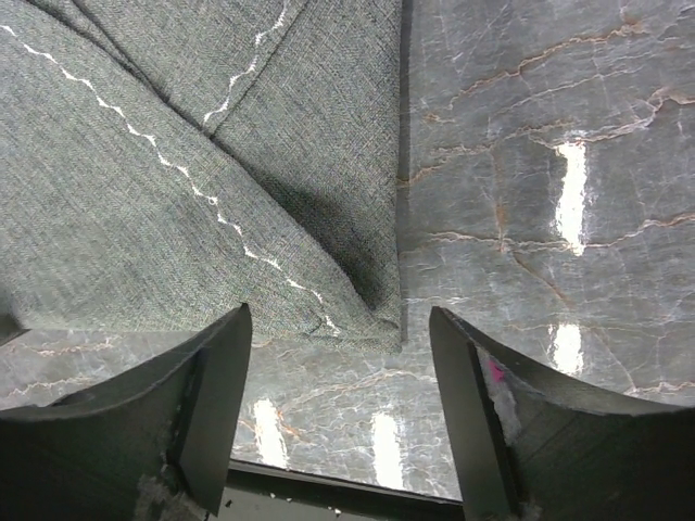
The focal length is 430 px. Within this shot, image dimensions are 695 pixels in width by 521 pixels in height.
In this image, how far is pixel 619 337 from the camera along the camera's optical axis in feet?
0.551

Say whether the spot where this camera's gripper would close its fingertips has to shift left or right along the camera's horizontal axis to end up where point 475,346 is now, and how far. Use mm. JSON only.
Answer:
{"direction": "right", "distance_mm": 34}

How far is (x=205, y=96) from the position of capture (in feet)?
0.642

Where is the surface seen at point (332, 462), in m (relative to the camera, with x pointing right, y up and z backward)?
(-0.007, -0.115, -0.240)

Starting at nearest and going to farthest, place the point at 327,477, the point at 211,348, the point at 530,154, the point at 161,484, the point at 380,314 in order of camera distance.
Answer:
the point at 161,484 → the point at 211,348 → the point at 530,154 → the point at 380,314 → the point at 327,477

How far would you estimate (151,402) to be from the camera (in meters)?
0.074

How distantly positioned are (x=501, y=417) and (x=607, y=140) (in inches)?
4.57

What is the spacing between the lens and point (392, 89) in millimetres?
167

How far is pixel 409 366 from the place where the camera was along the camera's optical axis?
0.204 m

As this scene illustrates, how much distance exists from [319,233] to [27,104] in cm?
17.8

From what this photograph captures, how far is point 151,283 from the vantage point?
0.676 ft

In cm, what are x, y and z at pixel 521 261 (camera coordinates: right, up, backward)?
(7.2, 0.0, -17.2)

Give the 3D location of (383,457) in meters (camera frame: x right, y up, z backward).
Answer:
(0.021, -0.105, -0.226)

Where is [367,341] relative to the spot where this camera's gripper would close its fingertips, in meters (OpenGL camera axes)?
(0.012, -0.015, -0.043)

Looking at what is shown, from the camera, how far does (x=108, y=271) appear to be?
0.705ft

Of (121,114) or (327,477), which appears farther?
(327,477)

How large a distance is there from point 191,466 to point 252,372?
14.9 cm

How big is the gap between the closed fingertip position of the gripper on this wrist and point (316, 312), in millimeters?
37

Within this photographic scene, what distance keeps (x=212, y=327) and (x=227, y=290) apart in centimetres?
7.1

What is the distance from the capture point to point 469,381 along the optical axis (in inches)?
4.12

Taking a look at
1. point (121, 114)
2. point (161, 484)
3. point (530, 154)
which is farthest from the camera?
point (121, 114)

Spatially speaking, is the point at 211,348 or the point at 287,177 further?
the point at 287,177

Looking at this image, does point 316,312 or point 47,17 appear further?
point 47,17

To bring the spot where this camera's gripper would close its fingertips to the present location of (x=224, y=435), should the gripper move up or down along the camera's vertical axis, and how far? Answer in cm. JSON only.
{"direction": "down", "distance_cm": 2.8}

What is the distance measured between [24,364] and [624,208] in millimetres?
390

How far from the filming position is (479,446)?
0.098 metres

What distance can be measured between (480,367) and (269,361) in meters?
0.156
